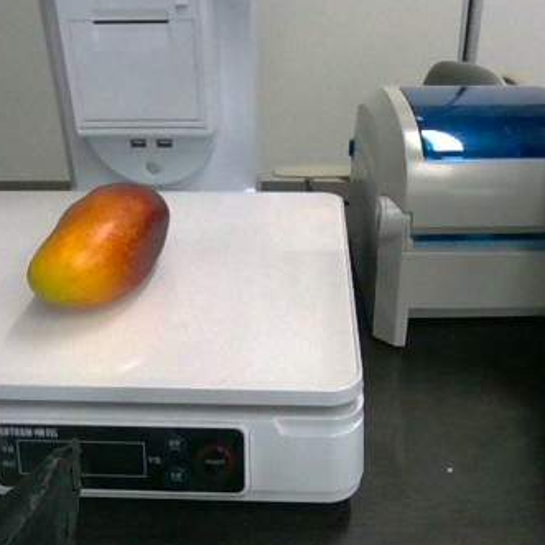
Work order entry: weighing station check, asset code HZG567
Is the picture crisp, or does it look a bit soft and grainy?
The picture looks a bit soft and grainy, though the main objects are still easy to make out.
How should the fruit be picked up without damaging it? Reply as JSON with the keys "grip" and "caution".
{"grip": "close gently around its sides", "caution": "avoid squeezing hard, since the flesh can bruise"}
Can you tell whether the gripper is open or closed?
Not clearly from this view
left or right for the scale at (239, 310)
Left
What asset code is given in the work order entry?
The asset code given is HZG567.
